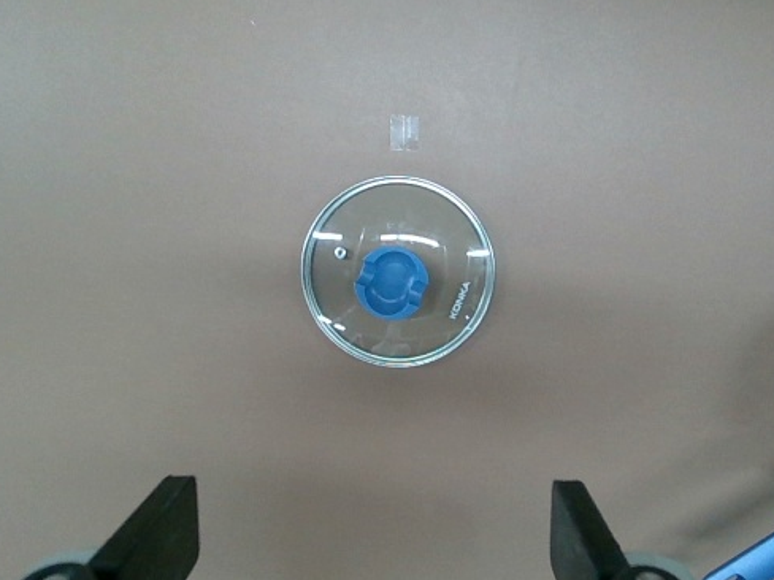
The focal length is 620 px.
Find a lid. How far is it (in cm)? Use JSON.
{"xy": [397, 274], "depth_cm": 50.0}
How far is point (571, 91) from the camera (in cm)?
52.1
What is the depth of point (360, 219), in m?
0.545
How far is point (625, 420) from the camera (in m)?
0.560
